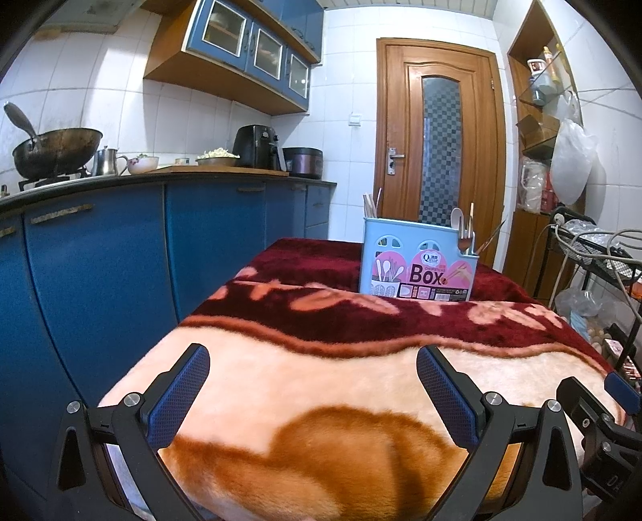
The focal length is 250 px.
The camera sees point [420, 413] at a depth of 148 millimetres.
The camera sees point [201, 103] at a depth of 999 millimetres.
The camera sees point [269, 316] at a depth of 278 millimetres.
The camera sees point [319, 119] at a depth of 1486 millimetres.
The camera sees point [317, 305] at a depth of 308 millimetres.
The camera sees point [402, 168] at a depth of 1397 millimetres.
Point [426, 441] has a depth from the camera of 123 millimetres.
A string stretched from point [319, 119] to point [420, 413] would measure 1784 millimetres.
